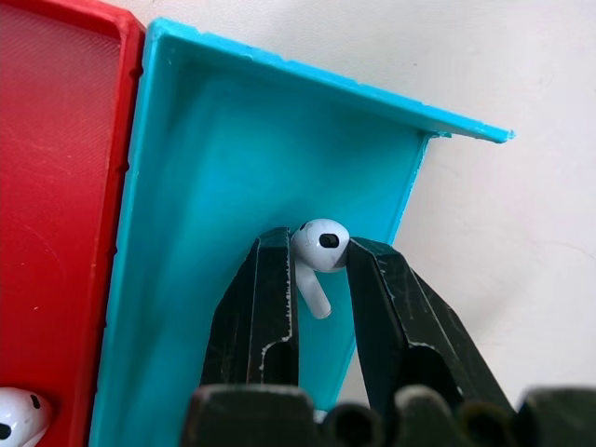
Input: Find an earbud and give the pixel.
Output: (319,248)
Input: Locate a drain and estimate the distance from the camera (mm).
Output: no drain in view
